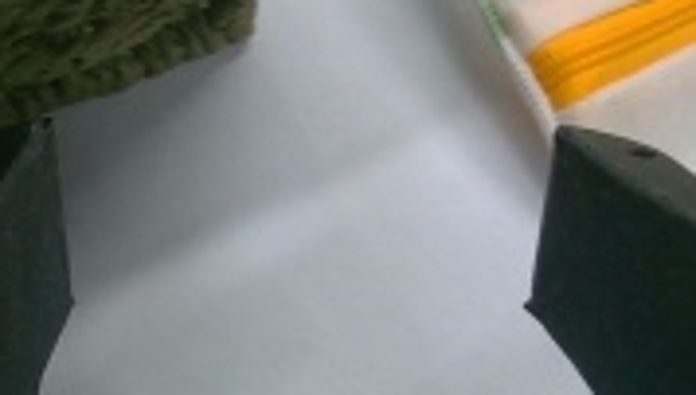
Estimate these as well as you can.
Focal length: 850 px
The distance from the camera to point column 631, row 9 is nineteen centimetres.
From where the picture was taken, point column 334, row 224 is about fifteen centimetres away.
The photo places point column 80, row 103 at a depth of fourteen centimetres.
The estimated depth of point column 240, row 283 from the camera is fourteen centimetres.
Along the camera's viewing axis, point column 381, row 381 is thirteen centimetres out.
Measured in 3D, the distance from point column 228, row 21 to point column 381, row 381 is seven centimetres.
